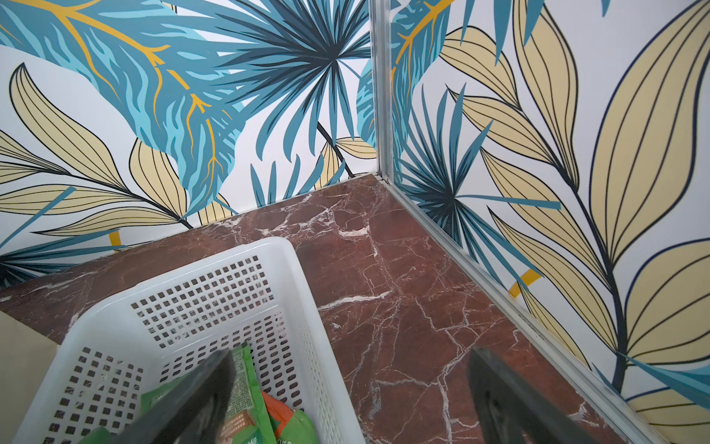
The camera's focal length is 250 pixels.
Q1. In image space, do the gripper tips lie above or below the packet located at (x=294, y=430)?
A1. above

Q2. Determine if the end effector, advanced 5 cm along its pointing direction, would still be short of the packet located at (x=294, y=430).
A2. yes

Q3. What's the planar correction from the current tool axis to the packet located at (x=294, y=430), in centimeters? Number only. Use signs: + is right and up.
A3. (-6.0, -22.1)

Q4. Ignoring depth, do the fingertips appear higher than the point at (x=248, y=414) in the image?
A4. yes

